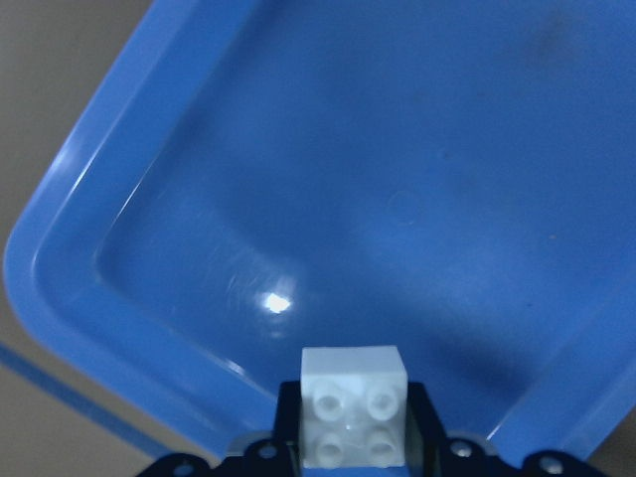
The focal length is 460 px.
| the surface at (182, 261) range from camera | 8.9 inches. |
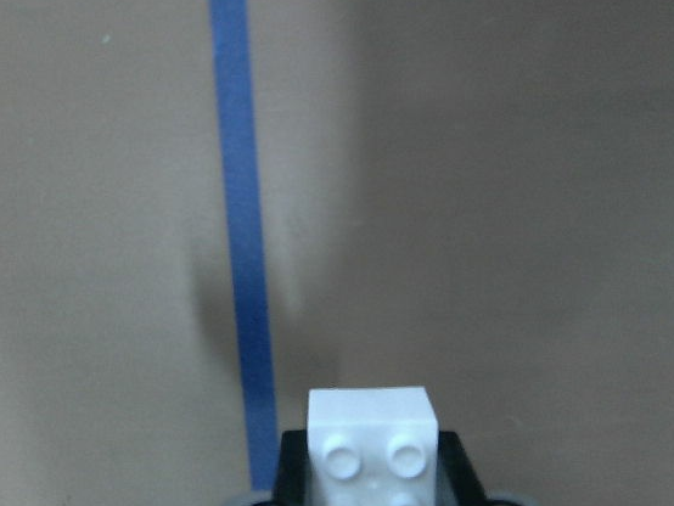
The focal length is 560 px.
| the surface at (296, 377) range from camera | 6.9 inches. |
